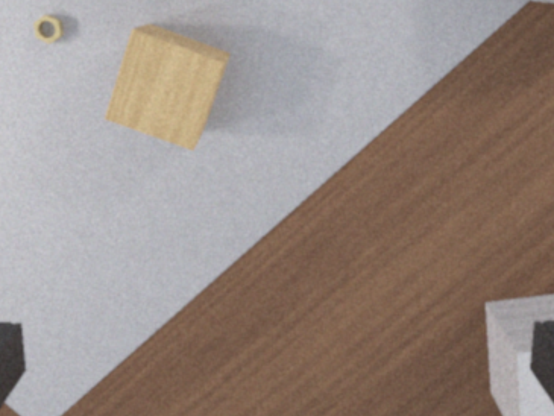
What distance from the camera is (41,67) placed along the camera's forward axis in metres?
0.286

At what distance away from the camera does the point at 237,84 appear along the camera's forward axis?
28.7 centimetres

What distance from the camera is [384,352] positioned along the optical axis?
32.4 centimetres

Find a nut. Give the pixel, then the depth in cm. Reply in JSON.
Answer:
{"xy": [40, 29], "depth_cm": 27.9}

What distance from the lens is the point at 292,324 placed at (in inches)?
12.61

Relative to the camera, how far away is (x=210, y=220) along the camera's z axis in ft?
1.000

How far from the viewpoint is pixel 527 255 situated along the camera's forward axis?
0.310 meters

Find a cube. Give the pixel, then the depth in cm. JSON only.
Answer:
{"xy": [166, 85], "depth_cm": 25.4}

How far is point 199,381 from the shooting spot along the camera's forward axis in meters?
0.329
